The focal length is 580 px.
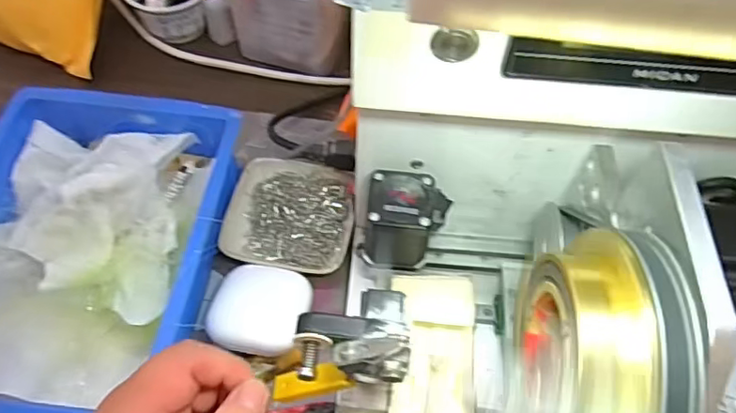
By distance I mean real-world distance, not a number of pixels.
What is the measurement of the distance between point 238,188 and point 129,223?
9.1cm

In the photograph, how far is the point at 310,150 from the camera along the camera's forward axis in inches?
17.46

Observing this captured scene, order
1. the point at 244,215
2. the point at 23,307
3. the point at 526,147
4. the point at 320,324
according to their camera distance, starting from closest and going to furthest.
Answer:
the point at 320,324, the point at 526,147, the point at 23,307, the point at 244,215

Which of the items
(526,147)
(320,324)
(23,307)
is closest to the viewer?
(320,324)

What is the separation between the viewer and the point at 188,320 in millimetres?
368

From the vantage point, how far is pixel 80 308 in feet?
1.280

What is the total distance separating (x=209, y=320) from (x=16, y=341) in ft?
0.423

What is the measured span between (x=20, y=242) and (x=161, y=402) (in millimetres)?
244

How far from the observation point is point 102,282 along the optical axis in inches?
15.40

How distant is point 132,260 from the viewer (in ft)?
1.303

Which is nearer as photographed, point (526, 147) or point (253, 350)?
point (526, 147)

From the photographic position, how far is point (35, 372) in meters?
0.383

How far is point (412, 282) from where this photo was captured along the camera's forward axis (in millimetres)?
394

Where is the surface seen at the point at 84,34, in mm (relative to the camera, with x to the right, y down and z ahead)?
(-266, -162, 543)

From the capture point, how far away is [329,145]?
1.470 ft

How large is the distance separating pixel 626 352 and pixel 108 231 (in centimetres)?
33.2

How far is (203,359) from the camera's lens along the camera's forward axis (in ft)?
0.805

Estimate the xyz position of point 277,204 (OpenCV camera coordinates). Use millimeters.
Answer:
(-73, -2, 467)

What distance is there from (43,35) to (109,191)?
0.770ft

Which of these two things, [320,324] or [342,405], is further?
[342,405]

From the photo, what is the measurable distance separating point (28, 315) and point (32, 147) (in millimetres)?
136

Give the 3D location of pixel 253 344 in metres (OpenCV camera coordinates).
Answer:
(-0.080, 0.097, 0.404)
